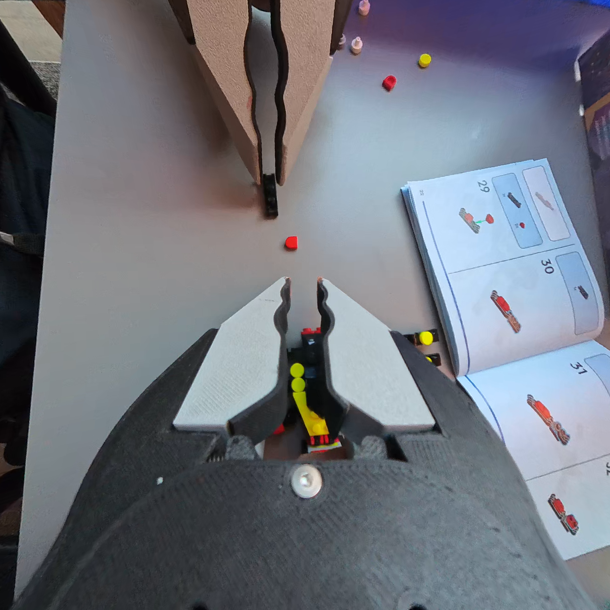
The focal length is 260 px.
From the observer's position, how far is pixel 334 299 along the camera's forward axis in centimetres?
11.4

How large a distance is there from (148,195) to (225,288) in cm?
7.9

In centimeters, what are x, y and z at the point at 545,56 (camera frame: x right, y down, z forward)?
(18.4, -19.0, 19.6)

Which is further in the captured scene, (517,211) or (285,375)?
(517,211)

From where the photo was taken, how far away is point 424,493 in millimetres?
48

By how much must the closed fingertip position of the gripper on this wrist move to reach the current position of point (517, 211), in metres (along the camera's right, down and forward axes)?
(0.146, -0.051, 0.023)

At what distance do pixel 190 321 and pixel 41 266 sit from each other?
5.65 inches

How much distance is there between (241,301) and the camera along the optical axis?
166mm

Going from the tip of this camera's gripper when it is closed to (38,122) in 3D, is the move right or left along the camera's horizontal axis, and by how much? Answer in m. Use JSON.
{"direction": "left", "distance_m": 0.230}

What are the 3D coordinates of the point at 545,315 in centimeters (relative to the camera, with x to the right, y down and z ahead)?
(15.7, 0.7, 16.7)

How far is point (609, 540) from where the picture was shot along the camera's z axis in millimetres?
167

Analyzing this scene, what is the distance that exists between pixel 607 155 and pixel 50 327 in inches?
15.22

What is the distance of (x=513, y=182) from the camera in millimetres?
179

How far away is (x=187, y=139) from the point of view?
0.568ft

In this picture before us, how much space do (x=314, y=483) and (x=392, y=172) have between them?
192 millimetres

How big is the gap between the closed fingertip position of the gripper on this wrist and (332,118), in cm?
12.3

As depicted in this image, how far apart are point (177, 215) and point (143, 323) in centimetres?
7.3

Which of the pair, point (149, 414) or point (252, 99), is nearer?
point (149, 414)

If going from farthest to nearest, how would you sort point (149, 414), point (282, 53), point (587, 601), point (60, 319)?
point (60, 319) > point (282, 53) > point (149, 414) > point (587, 601)

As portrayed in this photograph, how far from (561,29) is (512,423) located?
29.7cm

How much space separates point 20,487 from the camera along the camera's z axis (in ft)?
1.088

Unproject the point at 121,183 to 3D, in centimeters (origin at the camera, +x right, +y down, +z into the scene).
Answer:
(-12.0, -8.0, 16.8)

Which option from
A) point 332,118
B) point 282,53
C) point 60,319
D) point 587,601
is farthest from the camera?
point 332,118

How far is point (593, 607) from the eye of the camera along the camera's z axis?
40 mm

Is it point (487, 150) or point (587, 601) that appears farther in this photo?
point (487, 150)

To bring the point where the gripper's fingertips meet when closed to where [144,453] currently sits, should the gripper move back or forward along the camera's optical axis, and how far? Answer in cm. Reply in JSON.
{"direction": "back", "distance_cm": 9.5}

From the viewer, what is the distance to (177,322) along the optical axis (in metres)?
0.162
